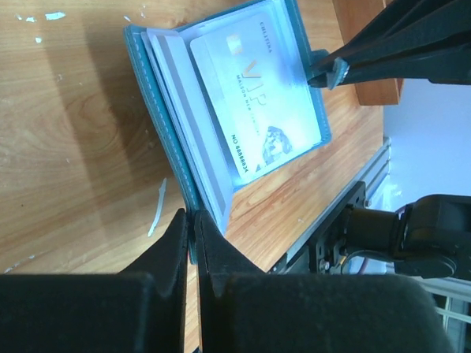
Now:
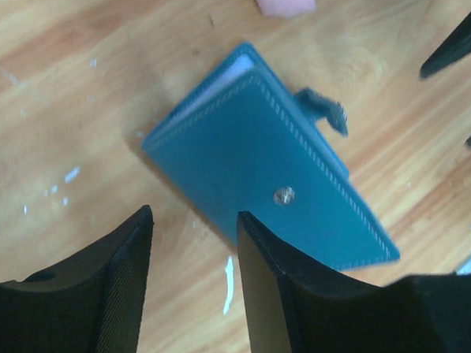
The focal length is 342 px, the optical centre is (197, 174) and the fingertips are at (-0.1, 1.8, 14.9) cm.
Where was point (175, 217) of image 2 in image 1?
[134, 116]
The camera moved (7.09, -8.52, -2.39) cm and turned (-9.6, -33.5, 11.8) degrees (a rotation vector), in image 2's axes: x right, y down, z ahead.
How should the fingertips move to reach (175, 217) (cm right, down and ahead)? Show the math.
Same point in image 1: (134, 116)
Lens distortion: small
Without the rotation = (134, 116) rotated by (9.6, 33.5, -11.8) degrees = (324, 42)
Disparity in y = 42 - 217 = -175 px
Pixels from centre = 42 - 174 = -132 px
Depth = (focal length * move down - pixels from centre * move ahead) / disparity = (342 * (-8.52) - (-132) * (-2.39)) / (-175) = (-2913.84 - 315.48) / (-175) = -3229.32 / (-175) = 18.5 cm
Right of the camera = (x - centre x) * depth / focal length = (175 - 197) * 18.5 / 342 = -1.2 cm
Down from the camera = (y - centre y) * depth / focal length = (217 - 174) * 18.5 / 342 = 2.3 cm
From the fingertips = (right, down, depth) - fingertips = (-1.2, 2.3, 18.5) - (-0.1, 1.8, 14.9) = (-1.1, 0.5, 3.6) cm
If I closed now, would that point be between the fingertips? no
